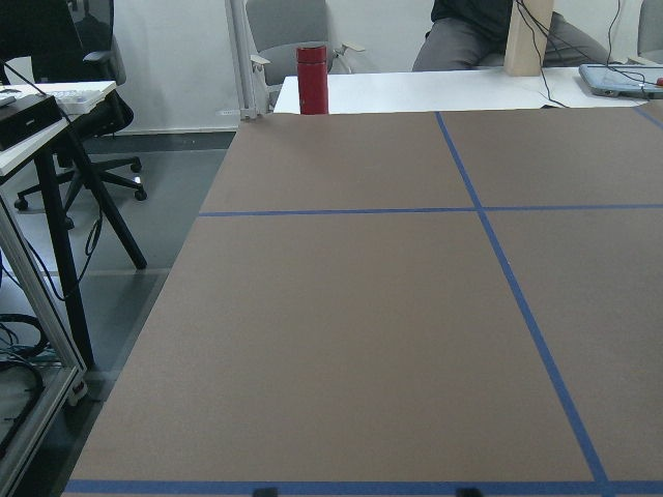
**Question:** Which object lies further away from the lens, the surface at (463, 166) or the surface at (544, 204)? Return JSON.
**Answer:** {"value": "surface at (463, 166)"}

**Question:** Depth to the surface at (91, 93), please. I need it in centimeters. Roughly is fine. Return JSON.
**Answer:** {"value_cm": 146}

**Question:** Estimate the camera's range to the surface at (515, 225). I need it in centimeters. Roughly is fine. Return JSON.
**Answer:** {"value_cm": 64}

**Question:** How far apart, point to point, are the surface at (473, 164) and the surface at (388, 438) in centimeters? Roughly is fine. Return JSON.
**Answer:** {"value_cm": 53}

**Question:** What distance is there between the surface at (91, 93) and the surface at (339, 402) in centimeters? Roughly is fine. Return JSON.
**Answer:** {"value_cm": 141}

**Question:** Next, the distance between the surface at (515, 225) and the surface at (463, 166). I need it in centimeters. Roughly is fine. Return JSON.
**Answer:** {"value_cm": 18}

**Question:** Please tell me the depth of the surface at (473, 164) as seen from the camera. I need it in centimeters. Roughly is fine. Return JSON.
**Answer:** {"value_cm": 79}

